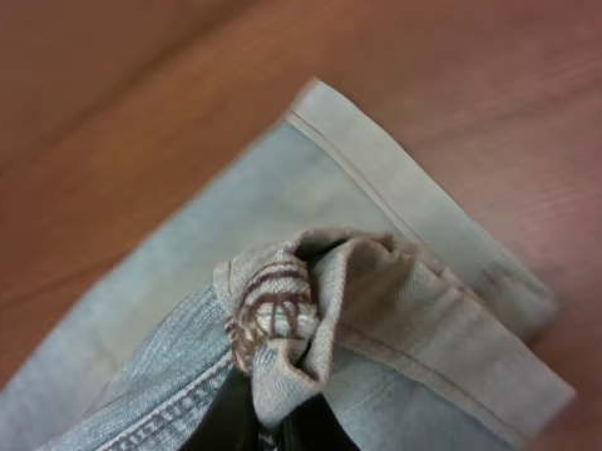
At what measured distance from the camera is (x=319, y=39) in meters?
0.296

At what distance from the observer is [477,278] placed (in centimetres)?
22.6

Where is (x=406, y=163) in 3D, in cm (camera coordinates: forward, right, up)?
(25.4, 6.4, 3.8)

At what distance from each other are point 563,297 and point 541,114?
97mm

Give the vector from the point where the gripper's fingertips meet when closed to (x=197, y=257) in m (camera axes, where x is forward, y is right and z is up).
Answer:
(0.216, -0.073, 0.010)

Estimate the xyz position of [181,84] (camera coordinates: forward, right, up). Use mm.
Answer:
(349, -106, 124)

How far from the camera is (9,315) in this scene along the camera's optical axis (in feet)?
1.323

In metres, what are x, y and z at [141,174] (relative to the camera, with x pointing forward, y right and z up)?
(0.352, -0.143, 0.045)

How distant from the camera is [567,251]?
21.3 cm

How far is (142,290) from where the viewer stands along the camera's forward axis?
33.0cm

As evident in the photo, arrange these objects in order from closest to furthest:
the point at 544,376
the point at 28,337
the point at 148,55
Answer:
1. the point at 544,376
2. the point at 148,55
3. the point at 28,337

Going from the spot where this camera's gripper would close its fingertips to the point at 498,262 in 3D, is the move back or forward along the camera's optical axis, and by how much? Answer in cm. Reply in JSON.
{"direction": "forward", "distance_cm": 13.0}

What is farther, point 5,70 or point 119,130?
point 119,130

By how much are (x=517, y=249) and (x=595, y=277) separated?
0.114 feet

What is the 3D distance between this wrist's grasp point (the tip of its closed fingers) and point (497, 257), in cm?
17.3

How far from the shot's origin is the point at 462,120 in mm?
245

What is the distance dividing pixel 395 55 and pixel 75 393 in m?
0.375

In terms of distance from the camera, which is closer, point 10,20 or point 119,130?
point 10,20

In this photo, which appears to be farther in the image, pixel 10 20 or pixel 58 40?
pixel 58 40

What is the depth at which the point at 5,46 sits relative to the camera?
0.961ft

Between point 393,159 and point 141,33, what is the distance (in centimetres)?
23.3

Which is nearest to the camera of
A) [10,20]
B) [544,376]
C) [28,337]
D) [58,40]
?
[544,376]

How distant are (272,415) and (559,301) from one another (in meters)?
0.196

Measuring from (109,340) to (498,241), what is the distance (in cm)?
30.5

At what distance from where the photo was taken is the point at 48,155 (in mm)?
418

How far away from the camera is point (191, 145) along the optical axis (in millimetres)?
332

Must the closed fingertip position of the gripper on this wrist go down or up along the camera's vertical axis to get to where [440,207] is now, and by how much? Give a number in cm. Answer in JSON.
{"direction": "up", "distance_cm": 4.5}
